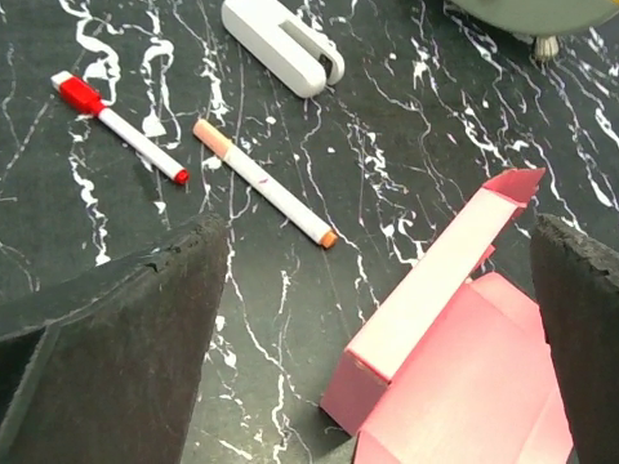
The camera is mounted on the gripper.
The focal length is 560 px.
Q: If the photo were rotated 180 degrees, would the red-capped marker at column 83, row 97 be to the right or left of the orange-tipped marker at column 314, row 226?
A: right
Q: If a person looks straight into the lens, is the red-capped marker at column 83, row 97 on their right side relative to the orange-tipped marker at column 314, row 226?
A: yes
